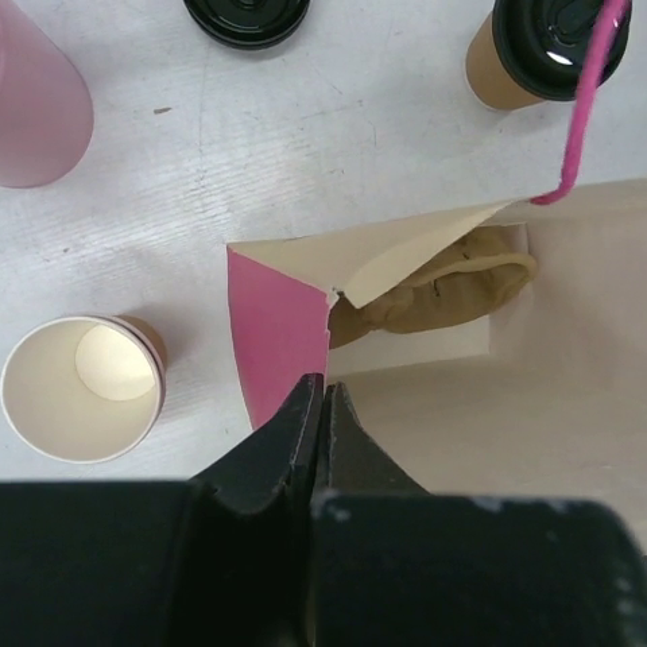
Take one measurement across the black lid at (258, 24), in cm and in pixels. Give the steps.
True size ≈ 6.5 cm
Opposite edges: (200, 24), (298, 24)
Size in pixels = 298 − 200 = 98 px
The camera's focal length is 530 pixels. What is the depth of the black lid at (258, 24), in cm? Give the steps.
Distance = focal length × true size / size in pixels = 530 × 6.5 / 98 = 35.2 cm
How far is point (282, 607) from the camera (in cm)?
6.4
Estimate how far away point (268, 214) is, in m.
0.40
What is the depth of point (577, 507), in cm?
3.3
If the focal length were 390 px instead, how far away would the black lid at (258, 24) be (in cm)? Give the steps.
Distance = focal length × true size / size in pixels = 390 × 6.5 / 98 = 25.9 cm
